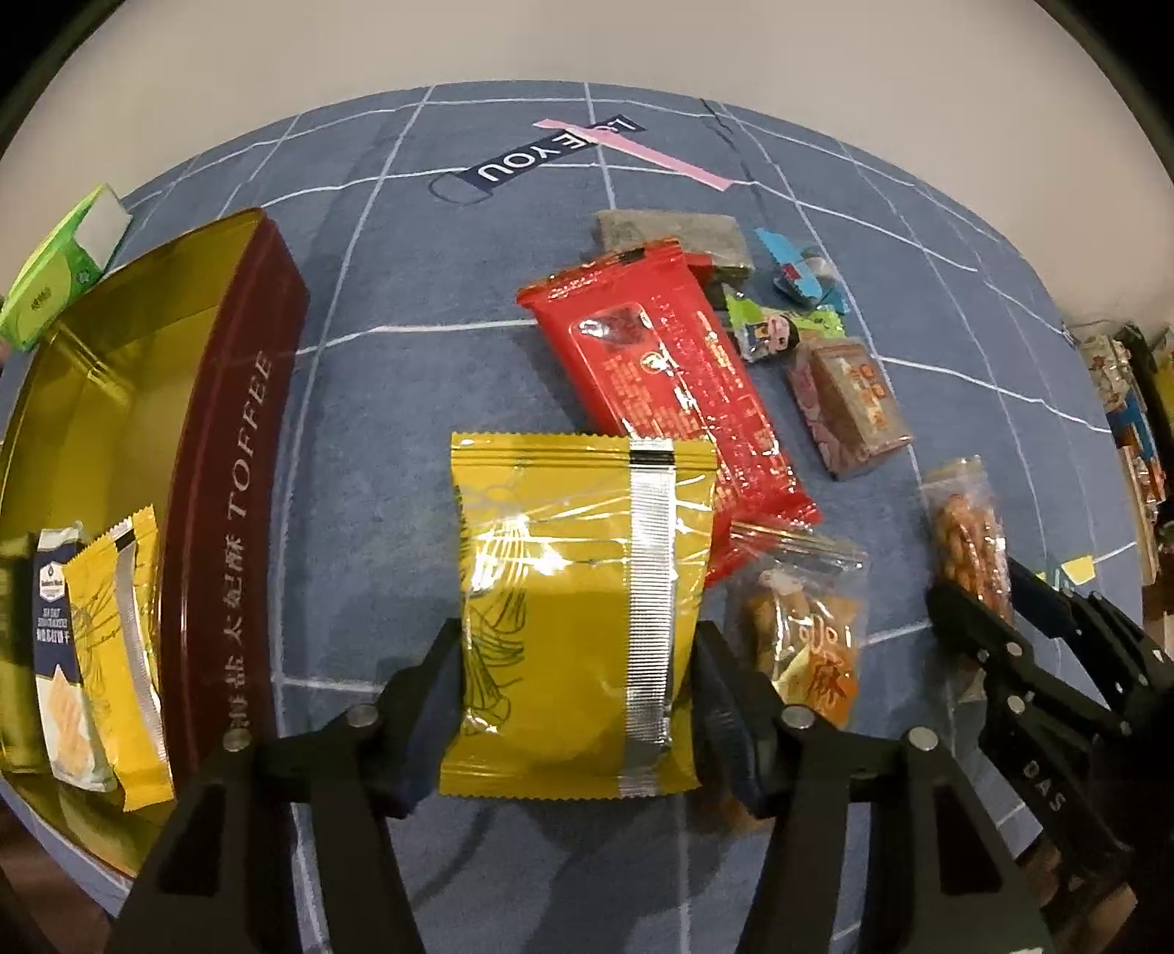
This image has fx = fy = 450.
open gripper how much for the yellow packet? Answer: about 2.2 inches
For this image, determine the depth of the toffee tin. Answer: about 3.9 inches
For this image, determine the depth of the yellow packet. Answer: about 4.1 inches
